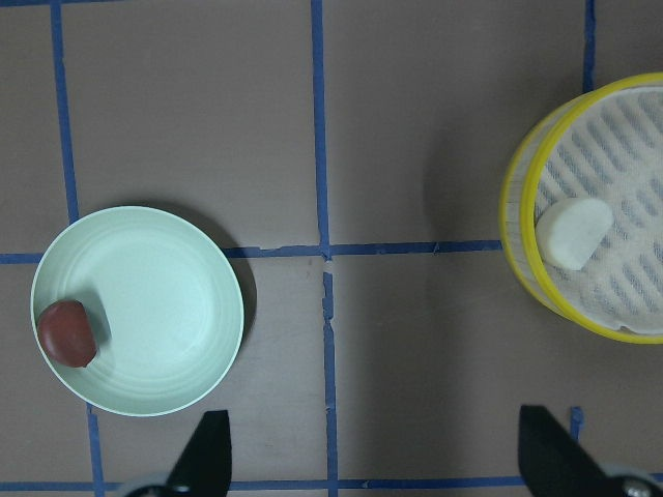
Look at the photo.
Less than 30cm between the lens and point column 111, row 349? (Y/N)
=> N
Along the viewing direction, how far away is point column 131, row 384?
=> approx. 47.3cm
Depth of point column 50, row 20 from the viewer?
=> approx. 44.3cm
Camera-to-point column 408, row 290 range?
=> approx. 46.6cm
How distant is point column 111, row 349 from point column 599, row 186?
=> approx. 48.1cm
What's the camera's distance to point column 171, row 211?
=> approx. 46.2cm
Camera-to-point column 498, row 238 range?
=> approx. 45.7cm
From where this photo was taken, how far away is point column 599, row 186?
=> approx. 42.2cm
